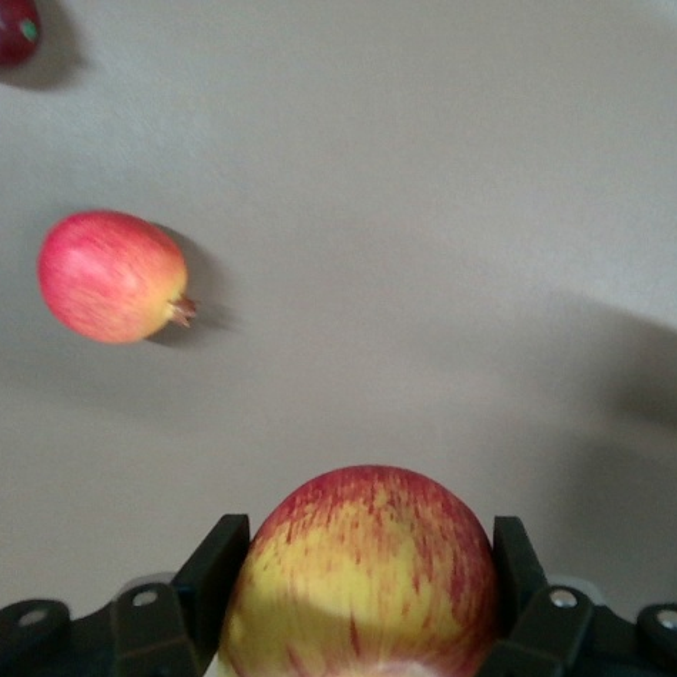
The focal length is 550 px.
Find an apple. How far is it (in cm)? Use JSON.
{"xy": [367, 585], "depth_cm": 11.4}
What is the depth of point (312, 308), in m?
0.38
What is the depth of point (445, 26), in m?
0.35
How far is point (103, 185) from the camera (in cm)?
35.1
